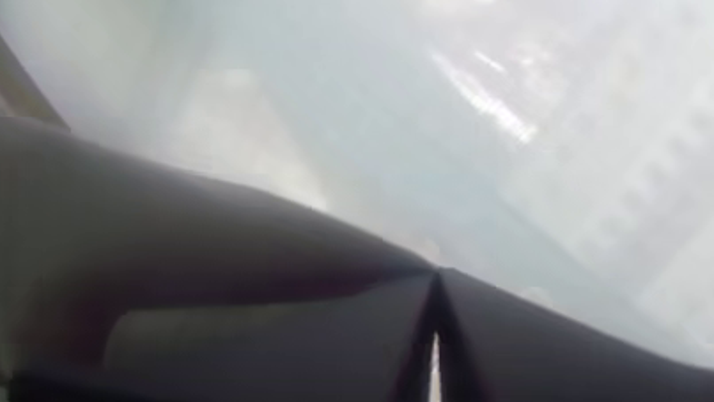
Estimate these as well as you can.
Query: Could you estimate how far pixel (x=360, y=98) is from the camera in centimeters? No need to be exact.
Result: 80
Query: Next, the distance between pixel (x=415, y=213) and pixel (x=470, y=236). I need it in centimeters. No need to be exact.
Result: 8
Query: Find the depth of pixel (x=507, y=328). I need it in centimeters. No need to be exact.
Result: 6
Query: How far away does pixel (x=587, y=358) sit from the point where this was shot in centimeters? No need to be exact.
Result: 5
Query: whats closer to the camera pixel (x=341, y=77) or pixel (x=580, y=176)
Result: pixel (x=580, y=176)
